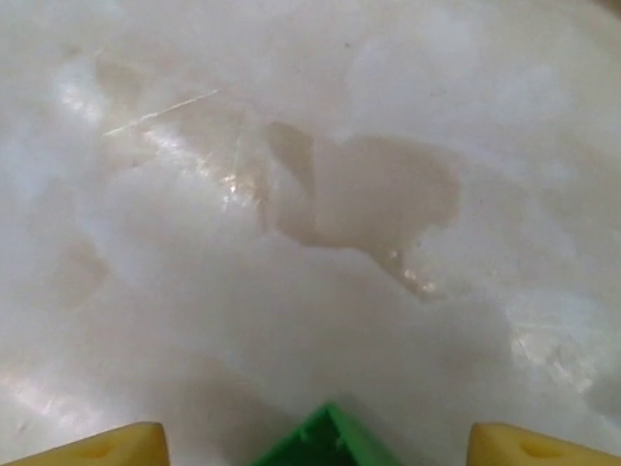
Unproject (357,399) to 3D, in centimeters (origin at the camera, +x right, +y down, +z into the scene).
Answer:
(1.0, 3.4, 11.1)

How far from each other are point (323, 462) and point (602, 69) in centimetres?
9.1

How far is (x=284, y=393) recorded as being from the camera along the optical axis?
0.111m

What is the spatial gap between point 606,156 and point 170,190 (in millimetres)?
85

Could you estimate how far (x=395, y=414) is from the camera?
0.363ft

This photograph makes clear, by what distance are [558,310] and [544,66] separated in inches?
1.88

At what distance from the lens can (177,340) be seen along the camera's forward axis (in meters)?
0.112

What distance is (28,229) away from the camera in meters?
0.112

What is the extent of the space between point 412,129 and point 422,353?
4.4cm

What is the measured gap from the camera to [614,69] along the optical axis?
105 mm

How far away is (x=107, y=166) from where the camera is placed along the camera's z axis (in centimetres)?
11.1

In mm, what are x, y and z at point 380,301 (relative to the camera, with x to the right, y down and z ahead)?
(14, 14, 110)

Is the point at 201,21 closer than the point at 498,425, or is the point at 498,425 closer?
the point at 498,425

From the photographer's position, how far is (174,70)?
10.9 cm

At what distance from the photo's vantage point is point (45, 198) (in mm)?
111

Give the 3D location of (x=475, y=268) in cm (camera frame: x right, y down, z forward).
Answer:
(3.3, 0.7, 10.8)

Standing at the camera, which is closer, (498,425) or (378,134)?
(498,425)

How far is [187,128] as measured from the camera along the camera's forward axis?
109 millimetres

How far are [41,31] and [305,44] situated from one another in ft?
0.172
